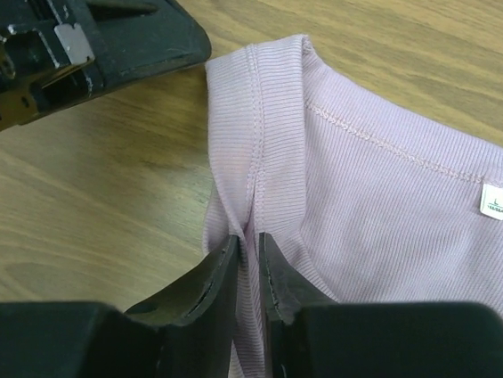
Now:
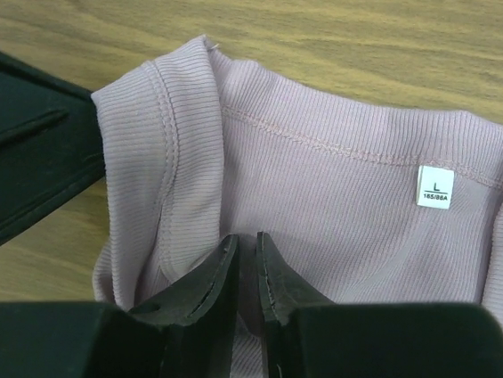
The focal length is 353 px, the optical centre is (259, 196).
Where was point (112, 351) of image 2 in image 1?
on the gripper
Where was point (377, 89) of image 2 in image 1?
[466, 127]
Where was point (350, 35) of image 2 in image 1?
[450, 79]
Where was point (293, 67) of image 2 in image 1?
[401, 95]
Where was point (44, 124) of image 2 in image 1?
moved
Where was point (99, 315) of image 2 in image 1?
on the gripper
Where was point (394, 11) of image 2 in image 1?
[488, 67]
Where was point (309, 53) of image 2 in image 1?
[415, 86]
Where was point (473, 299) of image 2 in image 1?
out of view
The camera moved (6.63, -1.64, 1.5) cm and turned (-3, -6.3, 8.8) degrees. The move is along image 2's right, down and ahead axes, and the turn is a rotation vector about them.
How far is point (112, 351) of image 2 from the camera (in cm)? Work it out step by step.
Match in image 1: it moves with the camera, so can't triangulate
Depth by eye ≈ 3.6 cm
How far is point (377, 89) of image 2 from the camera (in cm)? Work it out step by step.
Match in image 1: (466, 127)
Lens distortion: small
With the camera's turn undone = (466, 127) rotated by (3, 6.3, -8.8) degrees = (509, 65)
Disparity in x = 509 - 377 = 132 px
Pixels from centre = 509 - 259 = 250 px
Depth = (focal length · move right - pixels from centre · move ahead) / disparity = (353 · 6.63 - 250 · 1.5) / 132 = (2340.39 - 375) / 132 = 1965.39 / 132 = 14.9 cm
